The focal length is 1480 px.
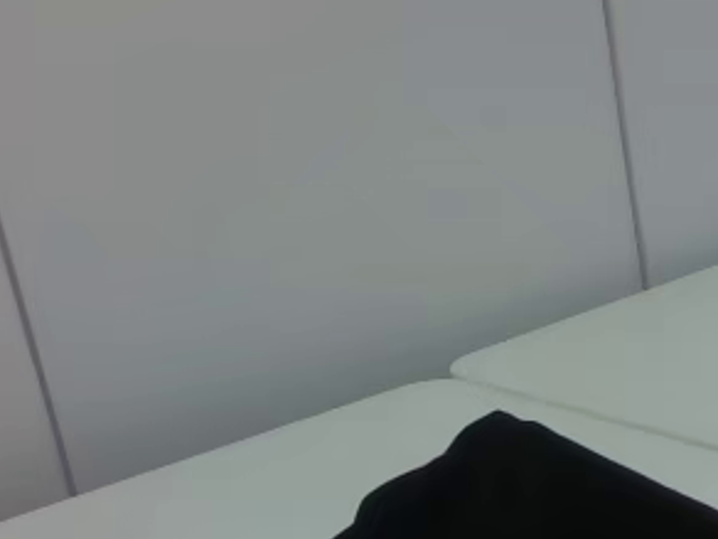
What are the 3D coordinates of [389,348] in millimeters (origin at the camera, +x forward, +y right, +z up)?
(907, 19, -48)

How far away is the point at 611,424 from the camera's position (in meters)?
0.715

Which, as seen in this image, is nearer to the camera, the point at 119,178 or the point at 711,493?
the point at 711,493

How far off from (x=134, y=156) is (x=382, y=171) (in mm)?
148

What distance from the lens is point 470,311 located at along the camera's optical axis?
92.5 cm

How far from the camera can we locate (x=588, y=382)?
788mm

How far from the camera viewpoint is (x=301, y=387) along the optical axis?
0.888 metres

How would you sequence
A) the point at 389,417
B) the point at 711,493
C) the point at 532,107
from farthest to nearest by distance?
1. the point at 532,107
2. the point at 389,417
3. the point at 711,493

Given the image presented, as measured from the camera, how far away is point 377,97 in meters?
0.883

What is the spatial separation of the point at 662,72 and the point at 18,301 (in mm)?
426

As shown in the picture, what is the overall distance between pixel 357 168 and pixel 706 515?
37.4cm

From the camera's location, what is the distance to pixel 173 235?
847 mm

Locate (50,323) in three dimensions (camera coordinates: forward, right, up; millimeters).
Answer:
(828, -168, -30)

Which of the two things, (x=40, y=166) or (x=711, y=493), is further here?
(x=40, y=166)

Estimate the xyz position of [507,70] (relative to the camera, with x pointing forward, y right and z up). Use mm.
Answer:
(913, 90, 121)

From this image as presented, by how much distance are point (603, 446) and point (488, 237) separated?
0.858 feet

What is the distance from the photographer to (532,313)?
94.3 cm

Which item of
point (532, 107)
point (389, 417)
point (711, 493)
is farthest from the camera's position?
point (532, 107)

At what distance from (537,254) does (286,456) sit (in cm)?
24.8

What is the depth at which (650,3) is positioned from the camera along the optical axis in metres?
0.945

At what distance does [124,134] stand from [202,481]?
7.81 inches

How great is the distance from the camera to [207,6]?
2.748 ft

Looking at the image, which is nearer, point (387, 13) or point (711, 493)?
point (711, 493)
